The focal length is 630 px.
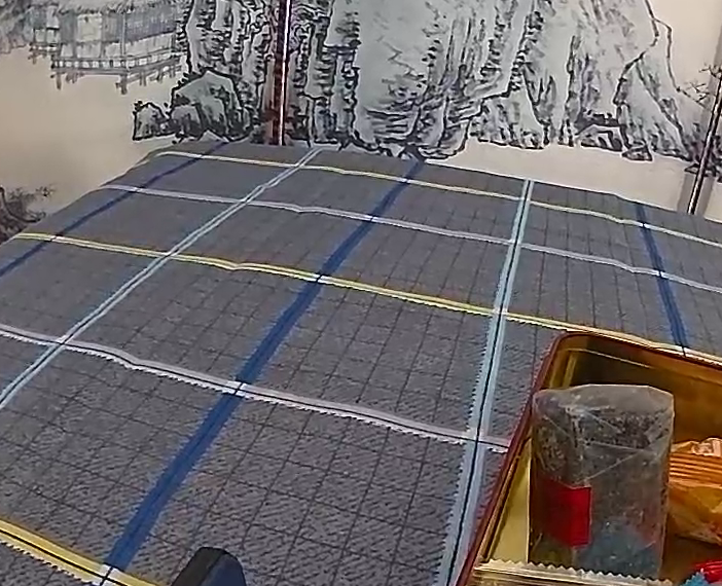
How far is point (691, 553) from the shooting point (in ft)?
0.60

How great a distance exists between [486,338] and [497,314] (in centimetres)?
3.1

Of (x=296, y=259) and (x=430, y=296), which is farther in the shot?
(x=296, y=259)

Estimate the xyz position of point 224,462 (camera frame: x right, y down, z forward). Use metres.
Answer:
(-0.052, 0.061, 0.227)

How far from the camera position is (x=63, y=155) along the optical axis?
808mm

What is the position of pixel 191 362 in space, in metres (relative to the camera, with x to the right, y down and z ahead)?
(-0.079, 0.030, 0.286)

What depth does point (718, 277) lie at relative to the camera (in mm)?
414

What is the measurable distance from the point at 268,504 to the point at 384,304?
0.15 meters

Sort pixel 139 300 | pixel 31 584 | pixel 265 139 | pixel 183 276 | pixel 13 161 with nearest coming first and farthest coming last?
pixel 31 584 < pixel 139 300 < pixel 183 276 < pixel 265 139 < pixel 13 161

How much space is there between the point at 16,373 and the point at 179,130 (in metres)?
0.55

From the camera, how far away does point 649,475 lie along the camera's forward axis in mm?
161

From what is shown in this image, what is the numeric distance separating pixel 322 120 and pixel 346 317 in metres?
0.45

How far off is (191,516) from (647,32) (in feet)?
2.13

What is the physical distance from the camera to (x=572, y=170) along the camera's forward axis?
0.69 metres

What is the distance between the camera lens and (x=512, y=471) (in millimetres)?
160

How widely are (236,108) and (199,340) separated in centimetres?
50.1

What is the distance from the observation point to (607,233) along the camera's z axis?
1.546ft

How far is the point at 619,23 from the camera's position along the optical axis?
0.60 metres

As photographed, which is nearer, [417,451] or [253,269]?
[417,451]

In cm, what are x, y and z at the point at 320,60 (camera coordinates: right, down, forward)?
(-5.4, -26.5, 69.2)

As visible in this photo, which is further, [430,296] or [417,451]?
[430,296]

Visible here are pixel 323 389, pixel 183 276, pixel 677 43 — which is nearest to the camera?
pixel 323 389

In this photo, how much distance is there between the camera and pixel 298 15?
0.67 m
